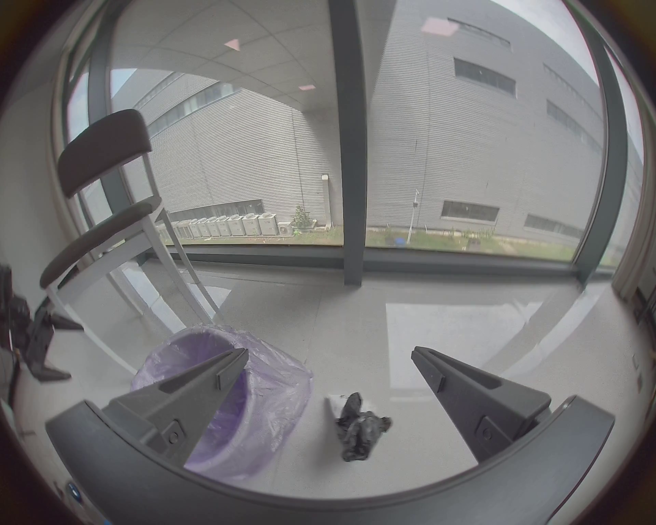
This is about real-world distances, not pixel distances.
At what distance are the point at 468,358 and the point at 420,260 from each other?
38.4cm

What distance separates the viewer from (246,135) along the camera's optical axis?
0.530 meters

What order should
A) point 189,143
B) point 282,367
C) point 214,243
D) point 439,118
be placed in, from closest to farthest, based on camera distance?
point 282,367, point 439,118, point 189,143, point 214,243

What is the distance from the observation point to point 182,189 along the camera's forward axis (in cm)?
69.3

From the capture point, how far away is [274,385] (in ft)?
0.708

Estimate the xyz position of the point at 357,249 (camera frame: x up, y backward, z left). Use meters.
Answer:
(0.045, -0.551, -0.096)

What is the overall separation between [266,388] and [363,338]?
0.335 meters

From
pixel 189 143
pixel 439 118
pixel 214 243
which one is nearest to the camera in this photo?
pixel 439 118

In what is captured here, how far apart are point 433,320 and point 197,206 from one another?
111.6cm

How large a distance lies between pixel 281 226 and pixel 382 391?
690mm

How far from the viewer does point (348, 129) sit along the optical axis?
36.4 centimetres

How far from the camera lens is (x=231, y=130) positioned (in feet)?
1.709

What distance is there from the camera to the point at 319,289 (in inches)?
25.48

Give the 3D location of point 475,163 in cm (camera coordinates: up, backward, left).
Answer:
(34.3, -44.5, -51.1)

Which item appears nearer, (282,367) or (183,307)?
(282,367)

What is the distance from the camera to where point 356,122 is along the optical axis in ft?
1.146

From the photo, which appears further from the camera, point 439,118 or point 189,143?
point 189,143

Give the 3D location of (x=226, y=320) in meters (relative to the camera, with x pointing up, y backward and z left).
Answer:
(-0.198, -0.551, 0.349)

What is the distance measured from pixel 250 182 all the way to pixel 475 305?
969 mm

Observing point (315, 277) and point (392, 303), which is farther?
point (315, 277)

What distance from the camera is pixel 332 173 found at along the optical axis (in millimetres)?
578

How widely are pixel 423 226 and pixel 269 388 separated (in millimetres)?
690

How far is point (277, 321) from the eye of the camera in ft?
1.786
